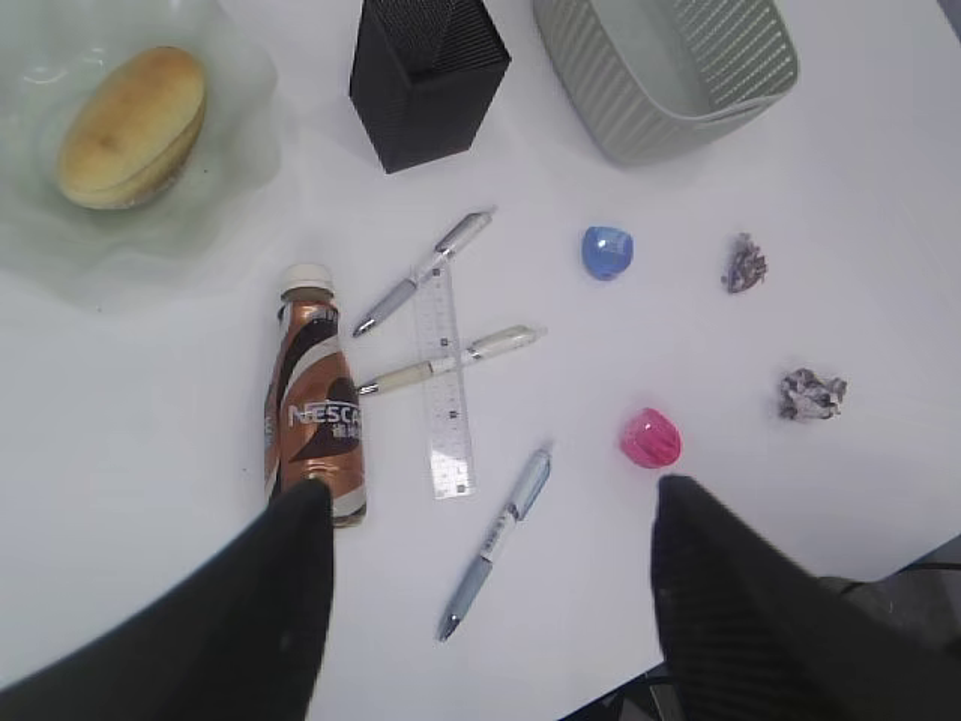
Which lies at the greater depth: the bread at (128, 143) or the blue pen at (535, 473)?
blue pen

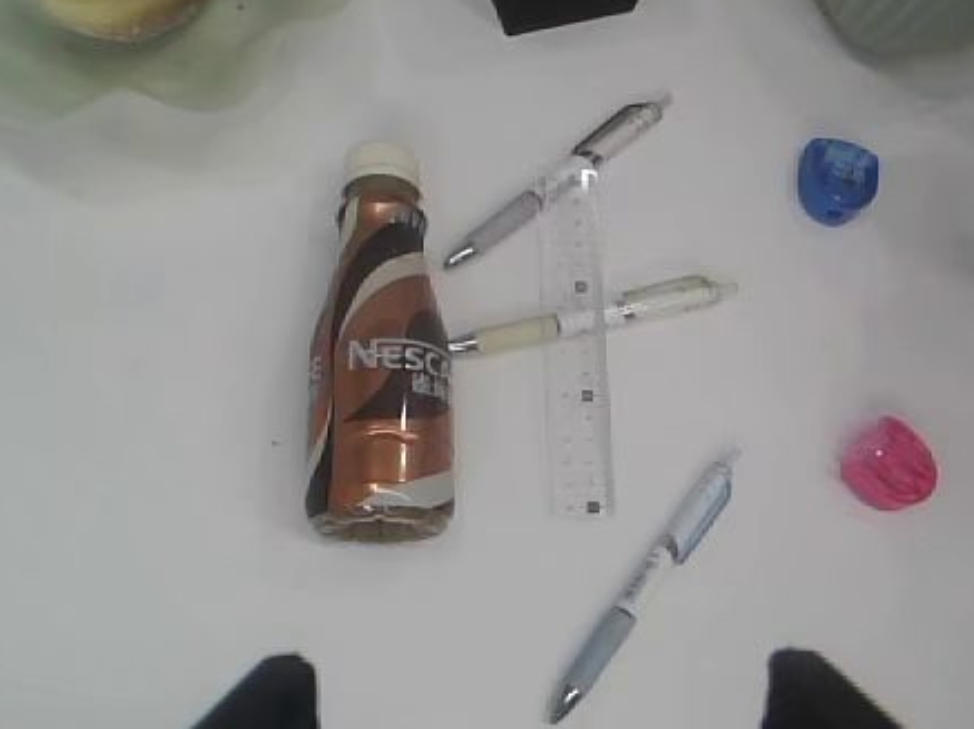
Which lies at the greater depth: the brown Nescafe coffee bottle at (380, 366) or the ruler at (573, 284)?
ruler

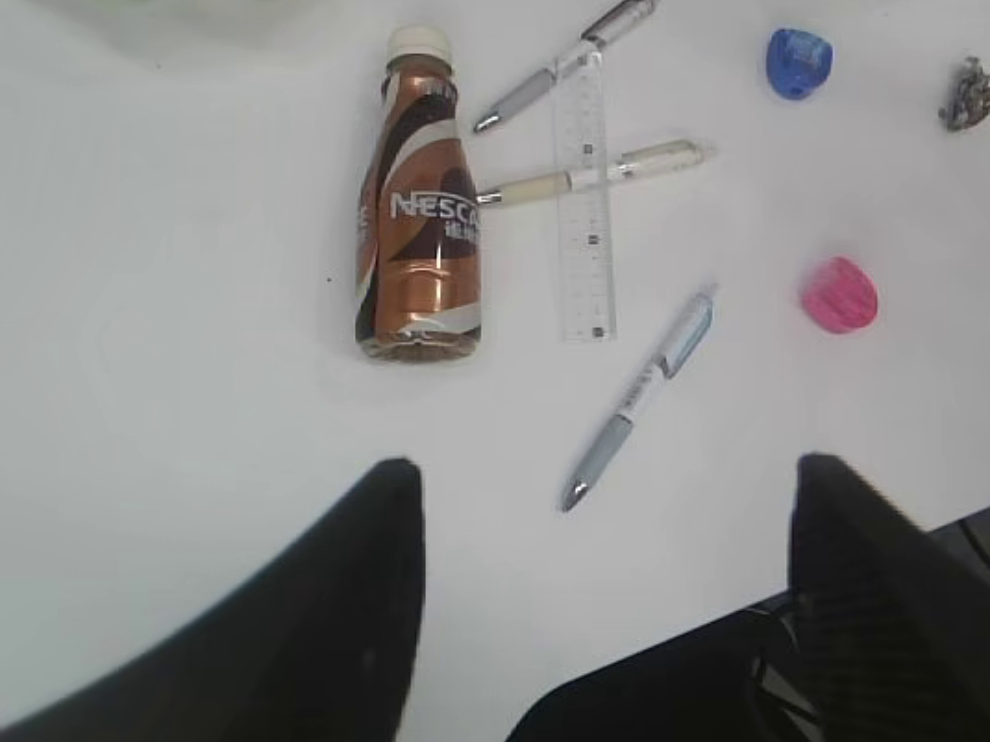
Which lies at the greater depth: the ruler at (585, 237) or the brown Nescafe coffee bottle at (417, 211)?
ruler

